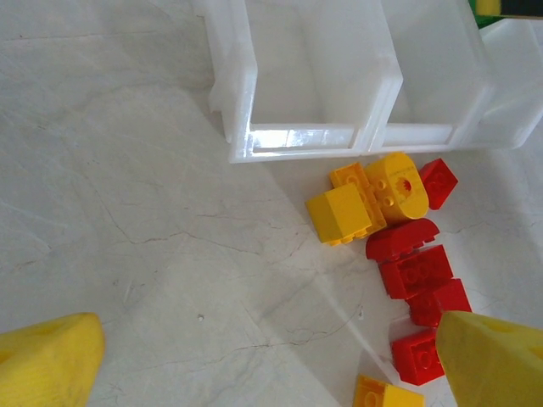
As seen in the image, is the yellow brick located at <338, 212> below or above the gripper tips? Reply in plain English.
The yellow brick located at <338, 212> appears above the gripper tips in the image.

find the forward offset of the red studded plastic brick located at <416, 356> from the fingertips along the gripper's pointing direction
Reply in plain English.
Roughly 0.118 m ahead of the tips.

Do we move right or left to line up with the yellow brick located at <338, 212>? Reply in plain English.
That's right.

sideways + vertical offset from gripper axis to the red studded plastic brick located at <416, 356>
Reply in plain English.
That's 0.120 m right and 0.155 m down.

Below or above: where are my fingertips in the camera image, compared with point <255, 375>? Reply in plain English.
The fingertips appear above point <255, 375> in the camera image.

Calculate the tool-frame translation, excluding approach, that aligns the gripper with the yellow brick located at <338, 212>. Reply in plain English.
Move the gripper 0.055 m right and 0.047 m down.

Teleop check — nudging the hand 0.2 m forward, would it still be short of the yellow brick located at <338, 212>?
no

